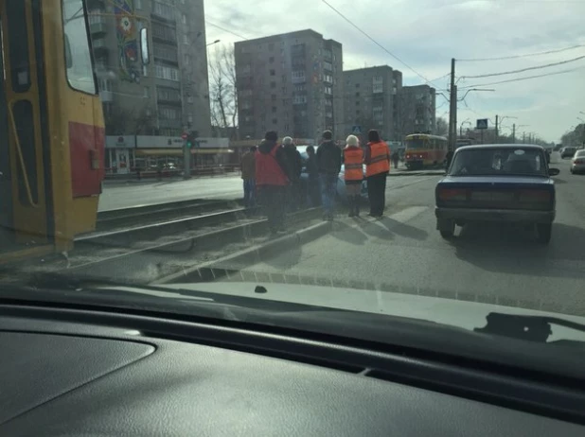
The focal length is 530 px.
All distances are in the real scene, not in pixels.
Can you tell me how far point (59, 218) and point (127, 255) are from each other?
118cm

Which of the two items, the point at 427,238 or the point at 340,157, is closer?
the point at 427,238

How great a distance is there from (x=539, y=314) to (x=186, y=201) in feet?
43.8

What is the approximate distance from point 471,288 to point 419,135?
1454 inches

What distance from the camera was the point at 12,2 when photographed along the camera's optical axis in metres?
5.47

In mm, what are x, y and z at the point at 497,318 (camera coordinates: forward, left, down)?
(2402, -933, 454)

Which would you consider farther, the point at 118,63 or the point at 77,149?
the point at 118,63

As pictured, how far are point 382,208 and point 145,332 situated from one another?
9.16m

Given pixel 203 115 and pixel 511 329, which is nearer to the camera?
pixel 511 329

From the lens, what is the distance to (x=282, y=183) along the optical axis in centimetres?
909

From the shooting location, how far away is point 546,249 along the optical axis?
739cm

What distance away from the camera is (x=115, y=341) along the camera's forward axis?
239cm

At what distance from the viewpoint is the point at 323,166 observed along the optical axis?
1078cm

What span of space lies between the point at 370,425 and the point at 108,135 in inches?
1958

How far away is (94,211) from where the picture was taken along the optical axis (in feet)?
21.0

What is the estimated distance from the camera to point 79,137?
19.7 feet

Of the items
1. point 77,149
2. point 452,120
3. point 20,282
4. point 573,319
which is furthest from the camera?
point 452,120

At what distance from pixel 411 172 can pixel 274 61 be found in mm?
22846

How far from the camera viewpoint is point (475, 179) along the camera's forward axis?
8.05 metres

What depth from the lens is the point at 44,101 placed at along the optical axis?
18.4 feet

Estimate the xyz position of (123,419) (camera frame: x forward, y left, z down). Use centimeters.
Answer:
(174, 56, 66)

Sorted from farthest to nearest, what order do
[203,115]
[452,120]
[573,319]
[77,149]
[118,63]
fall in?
[203,115] → [452,120] → [118,63] → [77,149] → [573,319]

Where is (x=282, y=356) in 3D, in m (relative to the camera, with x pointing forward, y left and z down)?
(2.15, 0.04, 0.56)
